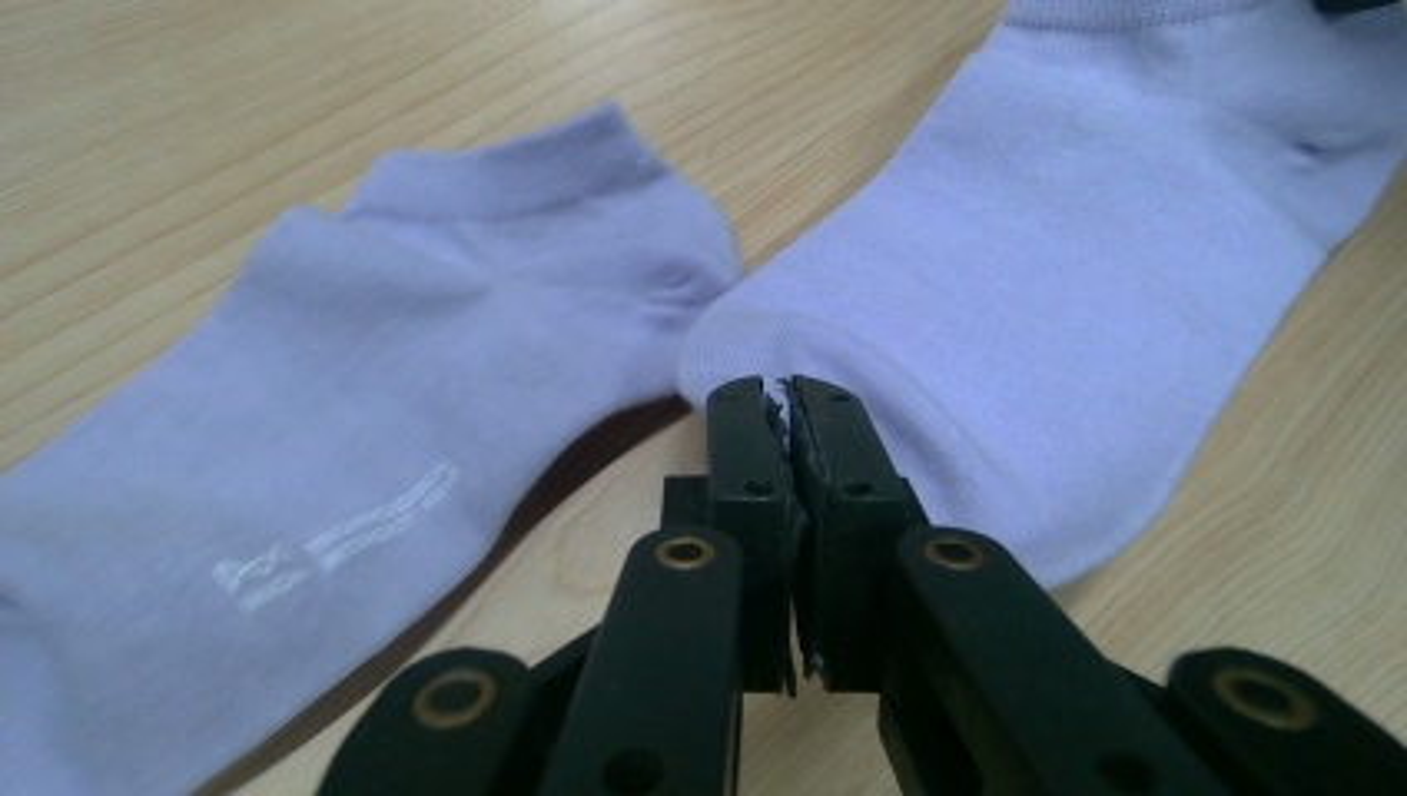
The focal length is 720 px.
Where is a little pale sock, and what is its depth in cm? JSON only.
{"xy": [1046, 283], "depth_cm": 14.4}
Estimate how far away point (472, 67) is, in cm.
18.9
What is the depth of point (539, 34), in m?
0.194
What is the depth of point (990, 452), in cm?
11.9
